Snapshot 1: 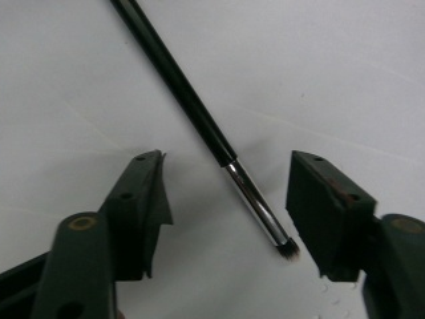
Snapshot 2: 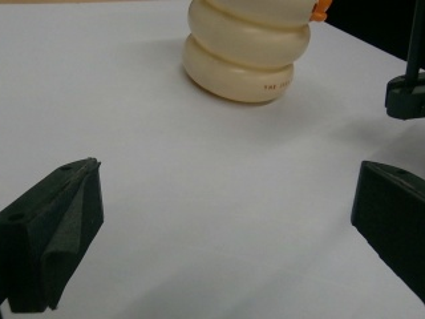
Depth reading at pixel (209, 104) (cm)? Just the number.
24.0
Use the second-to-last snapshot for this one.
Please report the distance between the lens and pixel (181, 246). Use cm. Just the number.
11.6
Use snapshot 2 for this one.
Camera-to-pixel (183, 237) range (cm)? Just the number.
14.6
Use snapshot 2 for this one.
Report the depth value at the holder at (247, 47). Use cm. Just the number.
21.0
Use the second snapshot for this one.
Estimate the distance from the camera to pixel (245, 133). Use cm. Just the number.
22.2
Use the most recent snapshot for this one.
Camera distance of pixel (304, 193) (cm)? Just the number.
19.0
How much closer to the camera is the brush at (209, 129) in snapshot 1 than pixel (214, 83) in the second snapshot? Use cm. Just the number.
12.6
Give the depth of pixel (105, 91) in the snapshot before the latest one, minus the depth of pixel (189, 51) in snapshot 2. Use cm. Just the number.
-13.8
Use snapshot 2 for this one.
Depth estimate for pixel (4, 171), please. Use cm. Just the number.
14.6
